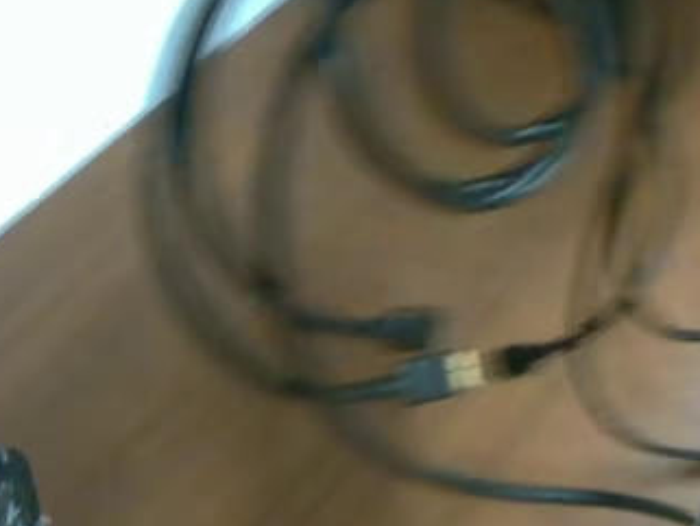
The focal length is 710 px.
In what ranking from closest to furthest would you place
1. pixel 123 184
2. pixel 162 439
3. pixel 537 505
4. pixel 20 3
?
1. pixel 537 505
2. pixel 162 439
3. pixel 20 3
4. pixel 123 184

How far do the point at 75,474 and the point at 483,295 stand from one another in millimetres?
316

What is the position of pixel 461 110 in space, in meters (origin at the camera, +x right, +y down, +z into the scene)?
(0.100, -0.137, 0.629)

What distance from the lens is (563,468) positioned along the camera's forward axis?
43.9 centimetres

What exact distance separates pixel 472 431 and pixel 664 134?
299mm

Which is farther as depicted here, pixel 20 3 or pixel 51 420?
pixel 20 3

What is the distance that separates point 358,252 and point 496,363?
0.145m

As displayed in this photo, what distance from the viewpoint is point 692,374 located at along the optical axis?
1.487 feet

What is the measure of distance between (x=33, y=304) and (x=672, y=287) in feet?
1.656

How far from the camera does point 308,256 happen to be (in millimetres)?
573

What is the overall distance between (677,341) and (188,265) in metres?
0.379

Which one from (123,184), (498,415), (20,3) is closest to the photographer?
(498,415)

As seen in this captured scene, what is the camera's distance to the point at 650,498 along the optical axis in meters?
0.417

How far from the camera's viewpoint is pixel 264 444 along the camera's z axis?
0.491 metres

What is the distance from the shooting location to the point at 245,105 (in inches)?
27.23

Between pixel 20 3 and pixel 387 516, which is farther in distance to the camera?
pixel 20 3

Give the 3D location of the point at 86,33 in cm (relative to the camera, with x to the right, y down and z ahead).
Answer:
(-23.1, -20.1, 62.7)

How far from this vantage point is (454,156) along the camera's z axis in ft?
1.970

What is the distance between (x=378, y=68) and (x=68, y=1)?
0.913ft

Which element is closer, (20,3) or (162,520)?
(162,520)

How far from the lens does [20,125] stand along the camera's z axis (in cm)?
62.5

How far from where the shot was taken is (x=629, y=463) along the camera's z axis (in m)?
0.431

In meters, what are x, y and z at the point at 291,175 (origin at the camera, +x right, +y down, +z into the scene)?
(-0.051, -0.077, 0.627)
